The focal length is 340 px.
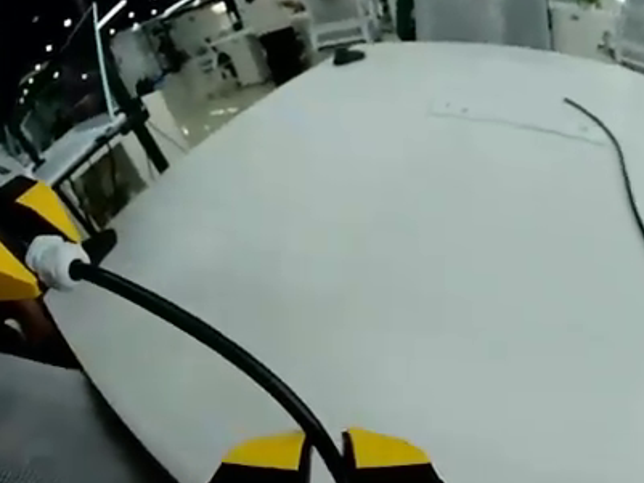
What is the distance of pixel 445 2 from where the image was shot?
0.877 meters

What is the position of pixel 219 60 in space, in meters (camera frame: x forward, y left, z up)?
(3.919, 1.335, 2.437)

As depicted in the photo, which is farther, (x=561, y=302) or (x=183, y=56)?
(x=183, y=56)

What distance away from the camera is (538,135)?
404 mm

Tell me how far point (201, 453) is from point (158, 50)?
6.118m

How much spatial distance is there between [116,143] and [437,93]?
6.057ft

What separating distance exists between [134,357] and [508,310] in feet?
1.156

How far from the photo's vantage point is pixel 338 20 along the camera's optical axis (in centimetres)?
246.6

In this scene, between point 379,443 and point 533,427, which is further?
point 533,427

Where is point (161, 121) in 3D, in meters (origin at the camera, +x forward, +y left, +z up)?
(1.871, 0.994, 0.772)

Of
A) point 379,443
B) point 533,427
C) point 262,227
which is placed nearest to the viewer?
point 379,443

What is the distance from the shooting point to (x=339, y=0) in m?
2.349

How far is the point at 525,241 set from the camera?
27.8 centimetres

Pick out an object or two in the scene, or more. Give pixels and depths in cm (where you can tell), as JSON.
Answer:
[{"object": "gland", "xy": [58, 262], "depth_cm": 9.1}, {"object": "cable", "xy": [212, 336]}]

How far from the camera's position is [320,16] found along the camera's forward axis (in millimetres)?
2474

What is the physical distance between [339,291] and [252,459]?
0.730 ft

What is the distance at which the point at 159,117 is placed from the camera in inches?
72.95

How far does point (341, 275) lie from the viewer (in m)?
0.309
